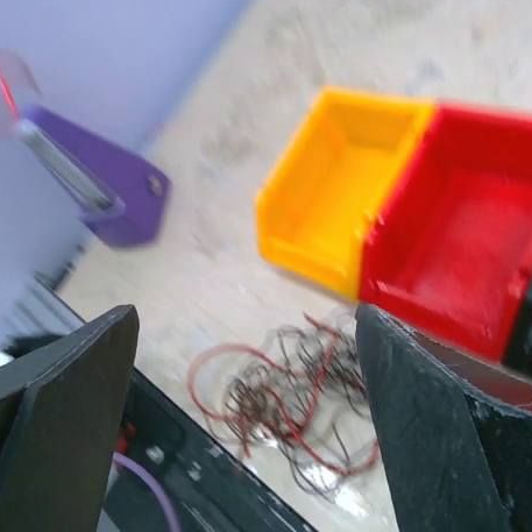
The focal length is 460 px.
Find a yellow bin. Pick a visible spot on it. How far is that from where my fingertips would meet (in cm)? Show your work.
Where the fingertips would meet: pixel (243, 314), depth ≈ 14.9 cm
Yellow bin: pixel (325, 191), depth ≈ 50.4 cm
Forward = object depth - fingertip depth = 50.4 - 14.9 = 35.5 cm
Right of the fingertips ≈ 8.7 cm
Down from the fingertips ≈ -9.3 cm
Distance = sqrt(forward^2 + right^2 + down^2) = sqrt(35.5^2 + 8.7^2 + (-9.3)^2) = 37.7 cm
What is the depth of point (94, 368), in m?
0.108
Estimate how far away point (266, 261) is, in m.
0.510
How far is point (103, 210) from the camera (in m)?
0.580
